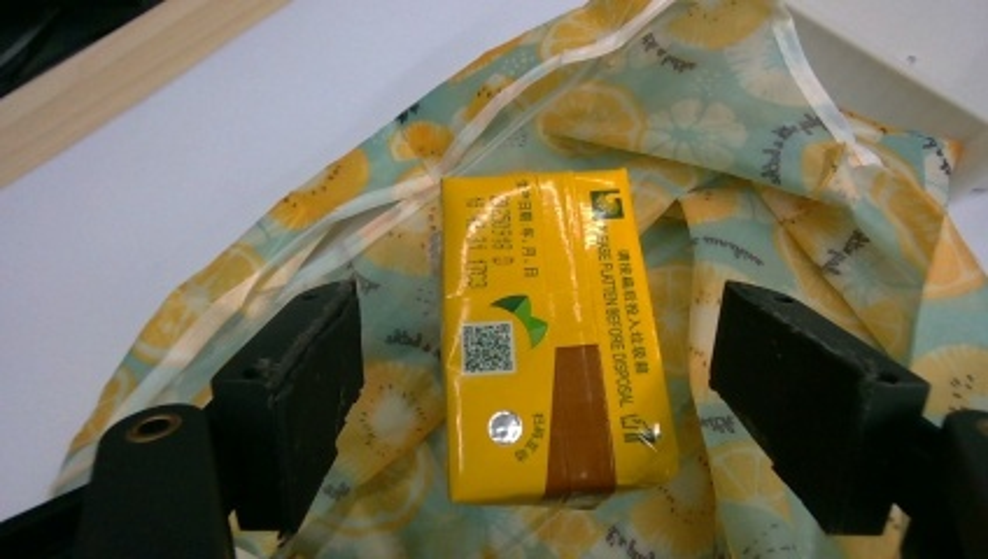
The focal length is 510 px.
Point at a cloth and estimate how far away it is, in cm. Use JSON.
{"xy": [819, 234], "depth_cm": 17.7}
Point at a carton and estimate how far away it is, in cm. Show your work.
Position in the image: (548, 338)
Endpoints: (551, 173), (564, 504)
Apparent span = √((564 − 551)² + (504 − 173)²) = 331 px
Physical span ≈ 6.4 cm
Depth = focal length × physical span ÷ apparent span = 510 × 6.4 ÷ 331 = 9.9 cm
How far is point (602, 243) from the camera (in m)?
0.102
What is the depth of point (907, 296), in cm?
15.4
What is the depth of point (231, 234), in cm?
23.1
